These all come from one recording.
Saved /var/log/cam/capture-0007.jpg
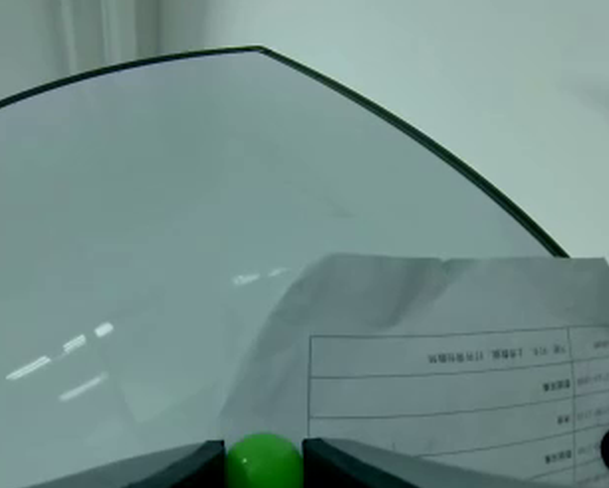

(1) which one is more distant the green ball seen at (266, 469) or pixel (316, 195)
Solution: Farther: pixel (316, 195)
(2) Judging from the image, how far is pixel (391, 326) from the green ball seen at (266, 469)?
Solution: Roughly 9.1 centimeters.
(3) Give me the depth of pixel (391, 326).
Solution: Its depth is about 14.7 centimeters.
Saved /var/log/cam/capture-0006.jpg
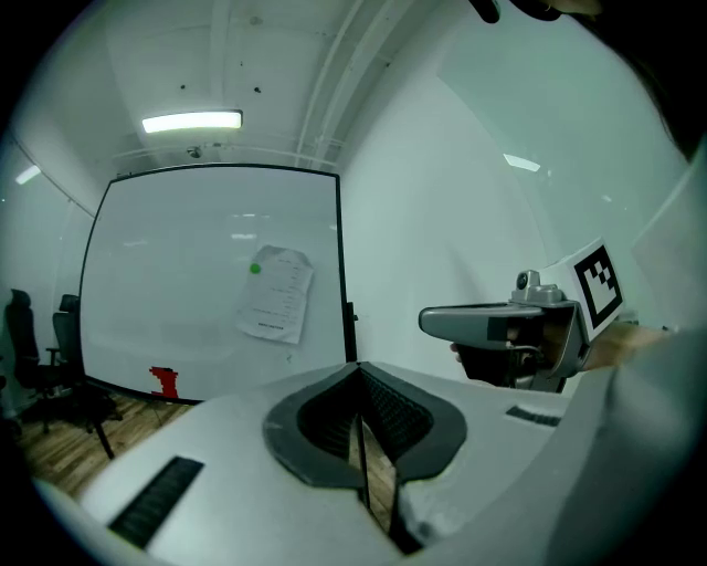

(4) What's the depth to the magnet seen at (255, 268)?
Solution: 50.1 centimeters, roughly.
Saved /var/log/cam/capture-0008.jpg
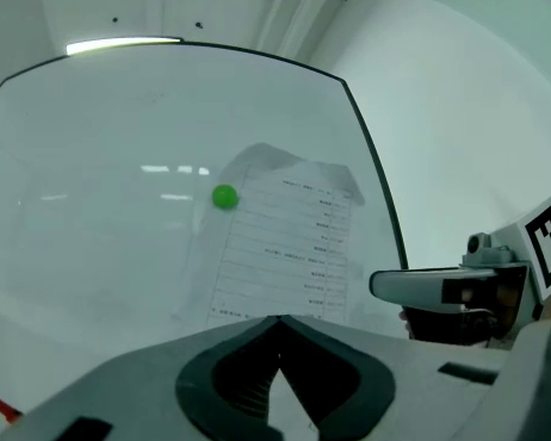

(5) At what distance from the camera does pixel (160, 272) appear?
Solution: 16.9 centimeters, roughly.
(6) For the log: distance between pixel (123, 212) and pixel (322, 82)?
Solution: Straight line: 52.9 centimeters.
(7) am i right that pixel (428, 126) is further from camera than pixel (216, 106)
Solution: Yes
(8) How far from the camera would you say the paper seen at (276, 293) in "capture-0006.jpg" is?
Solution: Its depth is about 51.3 centimeters.
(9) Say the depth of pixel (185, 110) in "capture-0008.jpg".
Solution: I'd estimate 25.2 centimeters.
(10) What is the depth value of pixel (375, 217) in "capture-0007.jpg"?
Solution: It's about 20.5 centimeters away.
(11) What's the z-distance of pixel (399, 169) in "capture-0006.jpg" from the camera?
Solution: Somewhere near 101.8 centimeters.
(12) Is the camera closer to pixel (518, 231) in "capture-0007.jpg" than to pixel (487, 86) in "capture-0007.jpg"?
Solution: Yes
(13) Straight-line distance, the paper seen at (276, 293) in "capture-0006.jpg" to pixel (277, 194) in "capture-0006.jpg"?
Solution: Estimated: 38.7 centimeters.
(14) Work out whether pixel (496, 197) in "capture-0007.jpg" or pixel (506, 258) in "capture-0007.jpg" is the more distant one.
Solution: Pixel (496, 197) in "capture-0007.jpg" is deeper.
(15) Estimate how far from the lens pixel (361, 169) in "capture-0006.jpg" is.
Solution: I'd say 148.1 centimeters.
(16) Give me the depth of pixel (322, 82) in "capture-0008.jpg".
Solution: Roughly 41.2 centimeters.
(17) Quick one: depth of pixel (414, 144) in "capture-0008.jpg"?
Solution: Roughly 67.8 centimeters.
